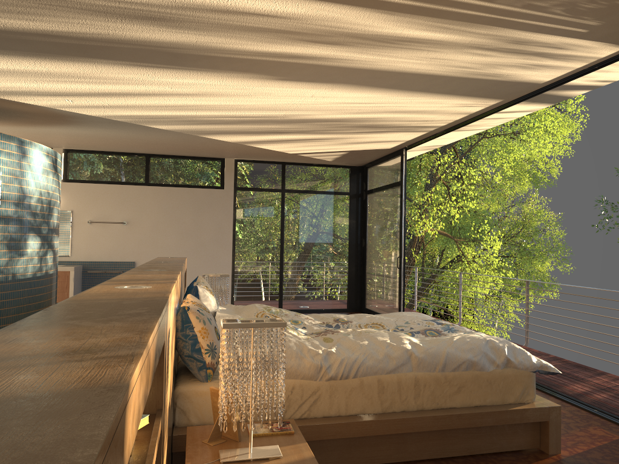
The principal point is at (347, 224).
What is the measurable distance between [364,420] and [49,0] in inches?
89.0

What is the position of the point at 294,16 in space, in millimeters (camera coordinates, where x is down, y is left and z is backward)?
(-865, 216, -2221)

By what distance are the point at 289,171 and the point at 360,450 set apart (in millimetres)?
6461

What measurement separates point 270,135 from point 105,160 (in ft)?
13.9

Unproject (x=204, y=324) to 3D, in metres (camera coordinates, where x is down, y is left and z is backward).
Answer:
(0.51, 0.73, -2.71)

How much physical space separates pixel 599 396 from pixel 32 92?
4364mm

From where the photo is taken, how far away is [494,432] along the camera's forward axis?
118 inches

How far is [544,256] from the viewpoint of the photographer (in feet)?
61.1

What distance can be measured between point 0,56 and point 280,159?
591cm

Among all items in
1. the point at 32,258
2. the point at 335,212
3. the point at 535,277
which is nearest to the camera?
the point at 32,258

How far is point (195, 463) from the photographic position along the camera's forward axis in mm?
1970

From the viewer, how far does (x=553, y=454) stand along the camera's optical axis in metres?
3.01

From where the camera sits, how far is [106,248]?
7.93 m

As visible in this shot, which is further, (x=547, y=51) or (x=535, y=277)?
(x=535, y=277)

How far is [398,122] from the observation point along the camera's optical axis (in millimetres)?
5232

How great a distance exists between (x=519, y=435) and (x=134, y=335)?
2.61 m

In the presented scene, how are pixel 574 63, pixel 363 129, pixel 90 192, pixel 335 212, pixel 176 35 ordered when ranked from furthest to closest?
pixel 335 212 → pixel 90 192 → pixel 363 129 → pixel 574 63 → pixel 176 35

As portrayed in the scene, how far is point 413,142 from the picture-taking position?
695cm

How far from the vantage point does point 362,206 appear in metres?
9.15

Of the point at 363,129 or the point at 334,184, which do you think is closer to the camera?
the point at 363,129

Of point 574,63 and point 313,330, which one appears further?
point 574,63

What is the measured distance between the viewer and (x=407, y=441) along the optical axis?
2857 mm

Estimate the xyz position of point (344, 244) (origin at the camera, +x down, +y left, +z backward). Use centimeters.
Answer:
(35, 3, -905)
